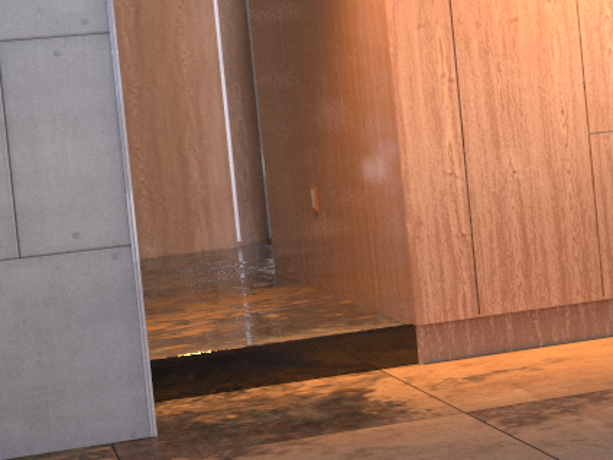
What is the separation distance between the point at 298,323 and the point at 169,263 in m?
3.30

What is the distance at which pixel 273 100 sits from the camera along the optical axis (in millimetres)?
6807

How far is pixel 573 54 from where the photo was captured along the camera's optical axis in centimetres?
509

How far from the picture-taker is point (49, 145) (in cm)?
410

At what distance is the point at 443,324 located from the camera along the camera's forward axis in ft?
16.6

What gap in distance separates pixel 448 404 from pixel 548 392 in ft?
1.11

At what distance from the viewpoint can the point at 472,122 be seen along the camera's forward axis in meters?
4.99

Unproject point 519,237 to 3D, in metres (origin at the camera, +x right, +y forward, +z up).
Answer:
(0.84, 5.06, -0.03)

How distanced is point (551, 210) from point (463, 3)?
0.89 m

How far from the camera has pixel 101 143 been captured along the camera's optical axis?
4.15m

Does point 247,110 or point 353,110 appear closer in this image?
point 353,110

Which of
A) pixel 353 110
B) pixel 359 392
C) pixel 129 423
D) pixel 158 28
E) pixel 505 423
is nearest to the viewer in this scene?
pixel 505 423

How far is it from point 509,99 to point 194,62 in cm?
449

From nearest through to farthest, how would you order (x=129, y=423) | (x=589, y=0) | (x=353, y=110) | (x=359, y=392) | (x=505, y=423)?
1. (x=505, y=423)
2. (x=129, y=423)
3. (x=359, y=392)
4. (x=589, y=0)
5. (x=353, y=110)

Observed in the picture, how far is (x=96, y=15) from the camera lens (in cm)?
412

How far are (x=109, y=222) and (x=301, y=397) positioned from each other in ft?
3.28

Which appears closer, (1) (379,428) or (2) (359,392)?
(1) (379,428)

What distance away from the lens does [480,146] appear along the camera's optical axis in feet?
16.4

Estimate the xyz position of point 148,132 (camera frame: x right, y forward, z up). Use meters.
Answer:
(-1.13, 9.10, 0.70)

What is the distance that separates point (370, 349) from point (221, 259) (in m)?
3.56

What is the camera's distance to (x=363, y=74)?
5241 millimetres

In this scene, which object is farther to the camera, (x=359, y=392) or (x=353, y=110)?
(x=353, y=110)

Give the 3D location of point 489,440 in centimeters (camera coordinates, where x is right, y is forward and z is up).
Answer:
(53, 377, -61)
